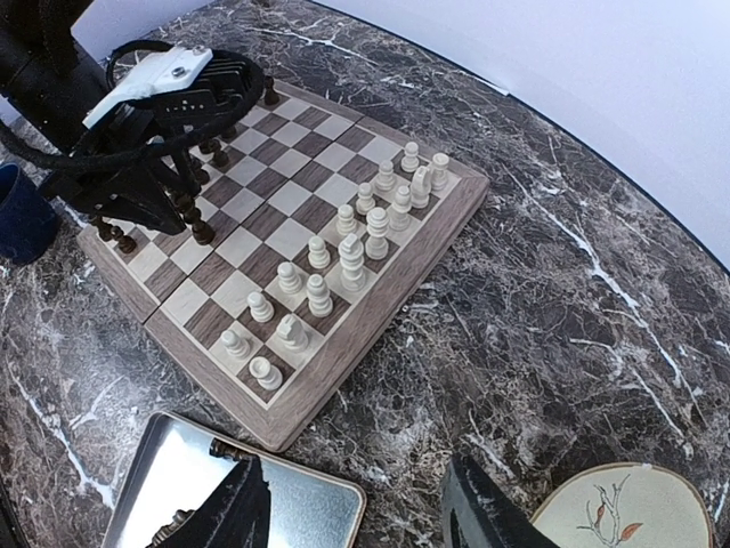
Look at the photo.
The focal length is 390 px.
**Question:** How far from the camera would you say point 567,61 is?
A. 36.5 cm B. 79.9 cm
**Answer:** A. 36.5 cm

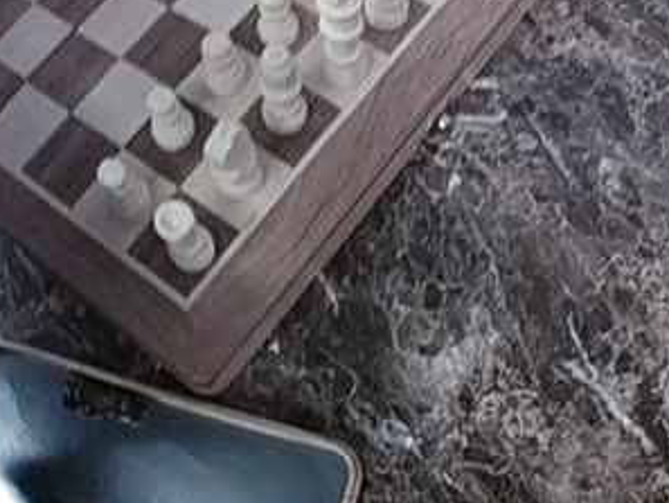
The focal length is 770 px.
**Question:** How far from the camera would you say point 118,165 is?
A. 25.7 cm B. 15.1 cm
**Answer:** A. 25.7 cm

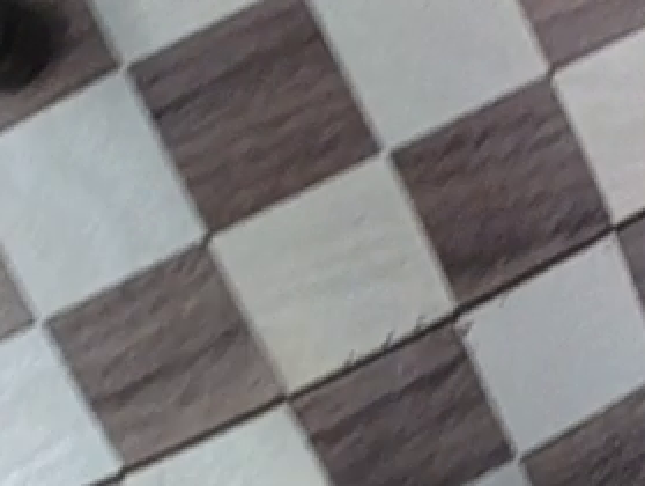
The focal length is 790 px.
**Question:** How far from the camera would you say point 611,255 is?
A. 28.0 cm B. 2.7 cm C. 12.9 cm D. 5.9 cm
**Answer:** C. 12.9 cm

